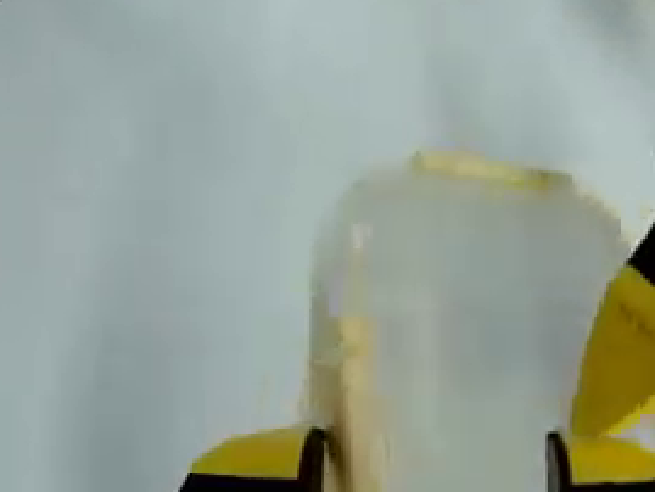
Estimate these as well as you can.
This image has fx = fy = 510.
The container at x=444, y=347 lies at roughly 0.212 m from the camera.
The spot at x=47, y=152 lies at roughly 0.224 m from the camera.
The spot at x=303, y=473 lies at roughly 0.095 m from the camera.
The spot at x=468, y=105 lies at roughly 0.301 m from the camera.
